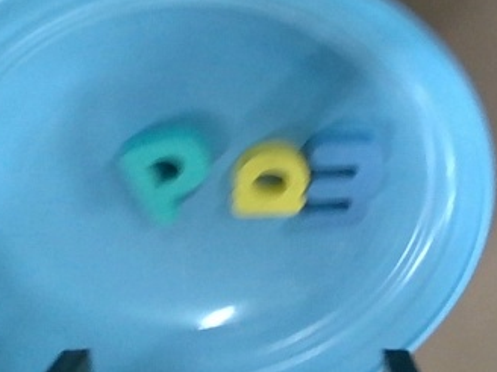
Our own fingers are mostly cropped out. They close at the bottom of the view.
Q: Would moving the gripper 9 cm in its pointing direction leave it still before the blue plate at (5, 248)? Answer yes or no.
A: No
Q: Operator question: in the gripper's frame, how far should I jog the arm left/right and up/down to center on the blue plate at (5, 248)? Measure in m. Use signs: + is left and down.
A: +0.081, -0.025
